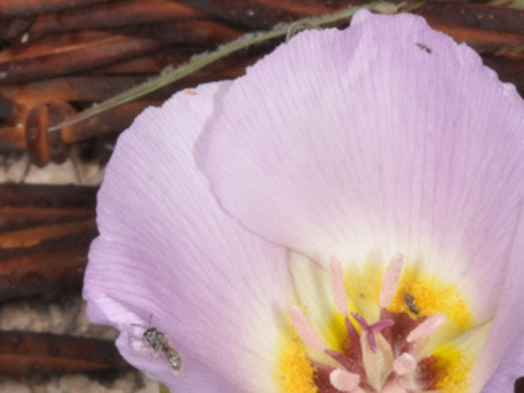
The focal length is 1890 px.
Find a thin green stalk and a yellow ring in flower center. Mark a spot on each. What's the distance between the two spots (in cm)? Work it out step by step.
Thin green stalk: at (220, 53), depth ~ 22.3 cm
Yellow ring in flower center: at (370, 364), depth ~ 21.7 cm
Offset in the image plane ~ 4.1 cm
Depth offset = 22.3 - 21.7 = 0.6 cm
Straight-line distance = sqrt(offset in the image plane**2 + depth offset**2) = sqrt(4.1**2 + 0.6**2) = 4.1 cm
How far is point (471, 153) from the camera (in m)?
0.201
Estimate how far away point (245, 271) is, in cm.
21.2
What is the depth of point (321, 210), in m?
0.215
